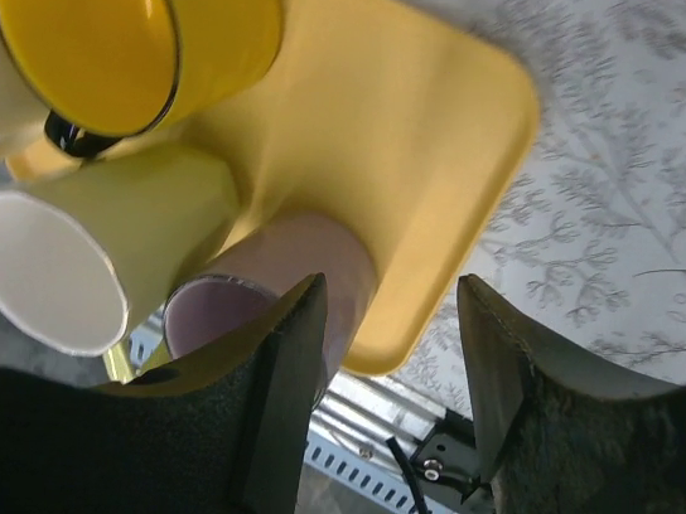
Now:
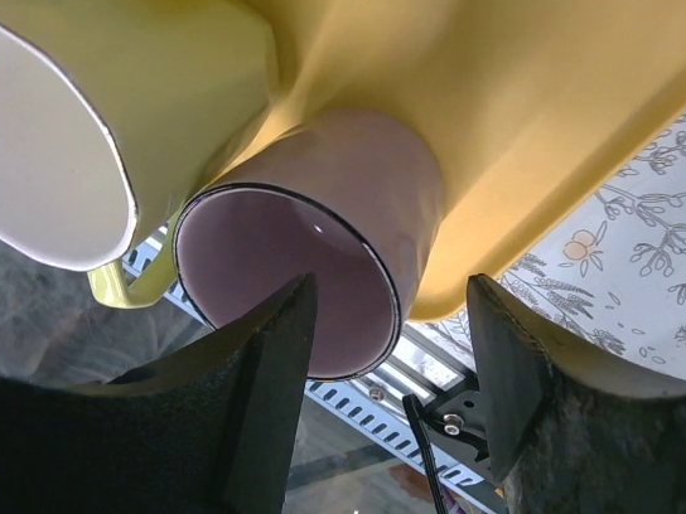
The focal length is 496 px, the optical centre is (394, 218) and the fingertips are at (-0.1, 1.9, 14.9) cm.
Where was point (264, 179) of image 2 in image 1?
[225, 271]
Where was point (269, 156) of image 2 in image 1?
[229, 256]
